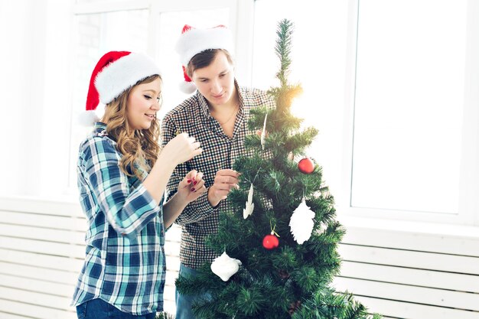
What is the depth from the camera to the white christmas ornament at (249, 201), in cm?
128.3
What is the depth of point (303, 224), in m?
1.216
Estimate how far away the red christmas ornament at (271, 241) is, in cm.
124.1
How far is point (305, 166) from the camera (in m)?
1.278
